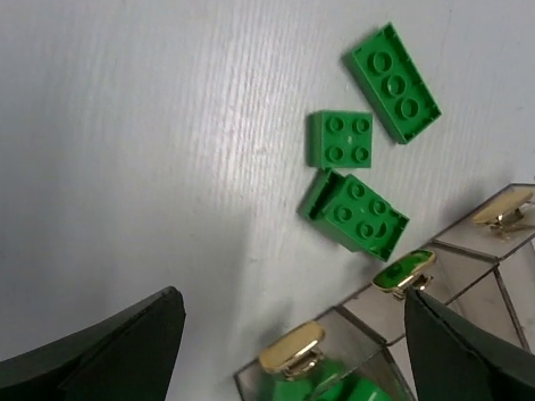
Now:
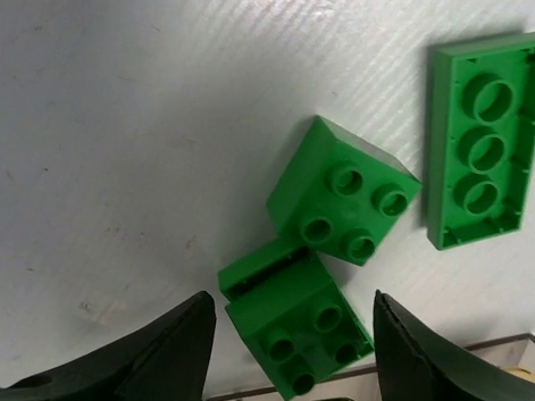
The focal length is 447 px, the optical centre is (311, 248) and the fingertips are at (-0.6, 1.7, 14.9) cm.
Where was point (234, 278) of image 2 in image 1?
[310, 206]
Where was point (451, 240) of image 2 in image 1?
[409, 136]
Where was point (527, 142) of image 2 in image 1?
[412, 70]
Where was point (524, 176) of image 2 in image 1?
[423, 86]
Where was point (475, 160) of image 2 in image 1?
[395, 92]
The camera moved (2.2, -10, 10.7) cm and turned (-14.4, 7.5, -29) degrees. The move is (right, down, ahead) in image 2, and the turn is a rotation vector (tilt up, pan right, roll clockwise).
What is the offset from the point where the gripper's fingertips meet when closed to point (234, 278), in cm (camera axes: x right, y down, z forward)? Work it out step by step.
Same point in image 1: (310, 206)
Lens distortion: small
Corrected for the turn = (310, 206) rotated by (14.4, -7.5, 29) degrees = (303, 82)
Disparity in y = 82 - 278 = -196 px
Pixels from centre = 82 - 248 = -166 px
Depth = (focal length · move down - pixels from centre · move ahead) / disparity = (447 · (-10) - (-166) · 10.7) / (-196) = (-4470 - (-1776.2)) / (-196) = -2693.8 / (-196) = 13.7 cm
Right of the camera = (x - centre x) · depth / focal length = (234 - 311) · 13.7 / 447 = -2.4 cm
Down from the camera = (y - centre y) · depth / focal length = (278 - 248) · 13.7 / 447 = 0.9 cm
Offset = (right, down, depth) - fingertips = (-2.4, 0.9, 13.7) - (-0.6, 1.7, 14.9) = (-1.8, -0.8, -1.2) cm
Between the fingers? maybe
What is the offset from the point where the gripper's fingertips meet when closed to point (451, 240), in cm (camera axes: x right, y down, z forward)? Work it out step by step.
Same point in image 1: (409, 136)
Lens distortion: small
Corrected for the turn = (409, 136) rotated by (14.4, -7.5, 29) degrees = (430, 69)
Disparity in y = 69 - 240 = -171 px
Pixels from centre = 69 - 248 = -179 px
Depth = (focal length · move down - pixels from centre · move ahead) / disparity = (447 · (-10) - (-179) · 10.7) / (-171) = (-4470 - (-1915.3)) / (-171) = -2554.7 / (-171) = 14.9 cm
Right of the camera = (x - centre x) · depth / focal length = (451 - 311) · 14.9 / 447 = 4.7 cm
Down from the camera = (y - centre y) · depth / focal length = (240 - 248) · 14.9 / 447 = -0.3 cm
Offset = (right, down, depth) - fingertips = (4.7, -0.3, 14.9) - (-0.6, 1.7, 14.9) = (5.3, -2.0, 0.0) cm
Between the fingers? no
